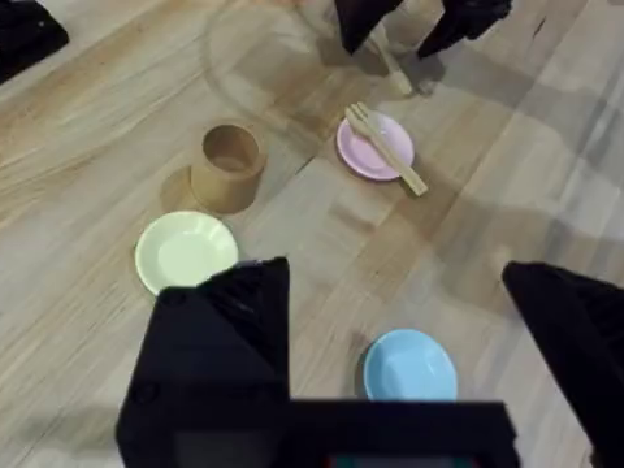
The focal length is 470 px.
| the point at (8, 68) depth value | 402 mm |
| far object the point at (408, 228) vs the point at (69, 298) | the point at (408, 228) |
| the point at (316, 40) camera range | 522 mm |
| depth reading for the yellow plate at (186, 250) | 380 mm |
